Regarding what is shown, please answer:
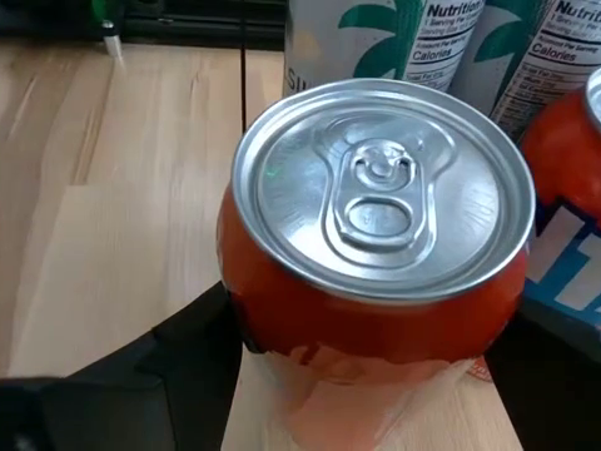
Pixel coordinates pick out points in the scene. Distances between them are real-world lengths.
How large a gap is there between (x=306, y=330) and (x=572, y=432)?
0.05 meters

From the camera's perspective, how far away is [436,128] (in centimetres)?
8.0

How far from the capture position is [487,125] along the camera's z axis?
0.08m

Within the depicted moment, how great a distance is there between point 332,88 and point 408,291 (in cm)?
4.7

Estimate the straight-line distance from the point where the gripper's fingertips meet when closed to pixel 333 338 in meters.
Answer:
0.04

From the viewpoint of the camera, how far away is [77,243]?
0.25 m

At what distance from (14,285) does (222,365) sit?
0.674 ft

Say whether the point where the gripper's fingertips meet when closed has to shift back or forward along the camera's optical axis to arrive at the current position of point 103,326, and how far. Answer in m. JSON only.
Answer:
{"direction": "forward", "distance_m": 0.116}

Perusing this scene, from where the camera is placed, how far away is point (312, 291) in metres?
0.06

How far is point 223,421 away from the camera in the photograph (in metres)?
0.09

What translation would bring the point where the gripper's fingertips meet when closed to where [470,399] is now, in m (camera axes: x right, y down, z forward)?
(0.054, 0.057, 0.062)

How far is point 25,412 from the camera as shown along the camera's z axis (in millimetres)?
37

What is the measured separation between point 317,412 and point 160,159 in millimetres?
247

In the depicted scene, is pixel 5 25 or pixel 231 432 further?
pixel 5 25

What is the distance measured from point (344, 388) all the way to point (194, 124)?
28.7cm

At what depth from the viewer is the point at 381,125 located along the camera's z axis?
0.08 metres

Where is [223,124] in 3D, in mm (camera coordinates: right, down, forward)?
(-60, -80, 328)

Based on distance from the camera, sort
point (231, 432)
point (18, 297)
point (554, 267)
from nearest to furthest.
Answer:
point (554, 267), point (231, 432), point (18, 297)

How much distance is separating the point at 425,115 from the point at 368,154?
1.8 centimetres

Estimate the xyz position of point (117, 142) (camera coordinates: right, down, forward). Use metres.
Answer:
(-0.132, -0.061, 0.305)

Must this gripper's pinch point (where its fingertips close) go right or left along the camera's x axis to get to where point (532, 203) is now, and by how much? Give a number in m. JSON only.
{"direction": "right", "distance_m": 0.022}

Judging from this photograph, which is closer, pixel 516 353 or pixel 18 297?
pixel 516 353

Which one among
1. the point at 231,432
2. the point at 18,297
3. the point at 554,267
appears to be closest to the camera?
the point at 554,267

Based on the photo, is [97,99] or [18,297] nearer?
[18,297]

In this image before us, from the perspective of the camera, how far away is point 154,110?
0.33m

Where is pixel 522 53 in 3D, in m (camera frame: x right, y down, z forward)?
(0.066, -0.051, 0.115)

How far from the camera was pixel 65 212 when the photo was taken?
0.27m
